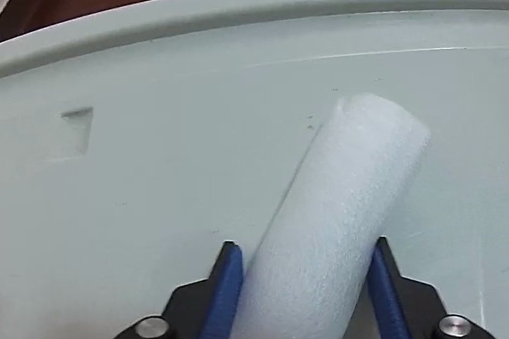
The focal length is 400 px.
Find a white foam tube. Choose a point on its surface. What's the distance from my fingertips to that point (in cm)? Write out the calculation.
Where the fingertips would meet: at (309, 266), depth ≈ 12.9 cm
White foam tube: at (307, 271), depth ≈ 10.3 cm
Ahead = object depth − fingertip depth = 10.3 − 12.9 = -2.6 cm
Right of the fingertips ≈ -0.1 cm
Down from the fingertips ≈ -0.6 cm
Total distance = √(ahead² + right² + down²) = √((-2.6)² + (-0.1)² + (-0.6)²) = 2.7 cm
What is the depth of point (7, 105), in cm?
16.7
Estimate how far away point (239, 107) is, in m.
0.16
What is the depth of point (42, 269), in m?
0.12
